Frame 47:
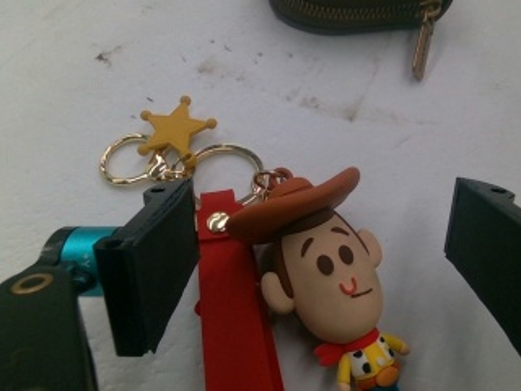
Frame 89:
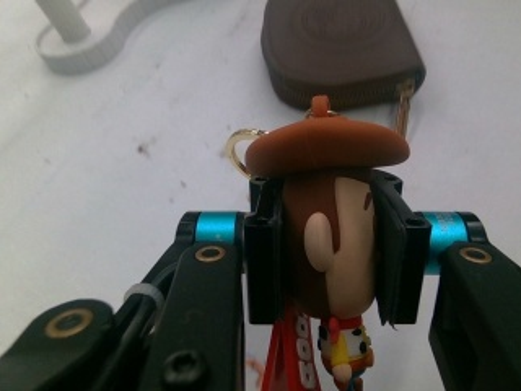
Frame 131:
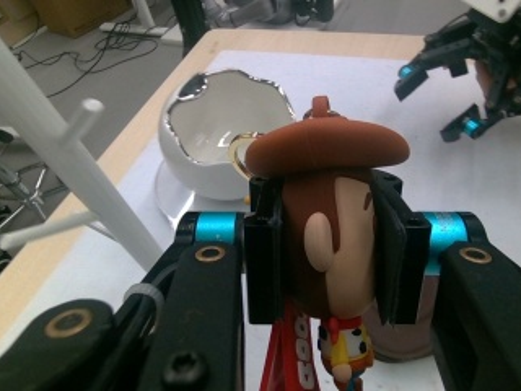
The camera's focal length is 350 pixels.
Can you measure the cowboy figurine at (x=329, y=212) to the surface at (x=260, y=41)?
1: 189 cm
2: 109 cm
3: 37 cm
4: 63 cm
4
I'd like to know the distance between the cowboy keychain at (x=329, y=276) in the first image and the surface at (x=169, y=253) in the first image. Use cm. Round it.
4 cm.
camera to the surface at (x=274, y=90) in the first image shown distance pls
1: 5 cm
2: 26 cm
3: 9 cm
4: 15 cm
4
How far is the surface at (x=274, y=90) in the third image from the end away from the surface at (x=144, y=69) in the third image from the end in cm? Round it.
6 cm.
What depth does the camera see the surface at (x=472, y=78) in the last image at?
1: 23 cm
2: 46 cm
2
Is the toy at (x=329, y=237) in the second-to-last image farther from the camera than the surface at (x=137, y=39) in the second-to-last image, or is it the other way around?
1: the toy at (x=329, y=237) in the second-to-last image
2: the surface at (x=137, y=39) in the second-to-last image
2
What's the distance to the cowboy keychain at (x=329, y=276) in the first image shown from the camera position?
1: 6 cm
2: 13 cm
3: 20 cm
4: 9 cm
4
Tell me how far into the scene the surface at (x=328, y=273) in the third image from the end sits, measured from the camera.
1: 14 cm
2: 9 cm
2
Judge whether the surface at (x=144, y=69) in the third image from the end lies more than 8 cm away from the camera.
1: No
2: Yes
2
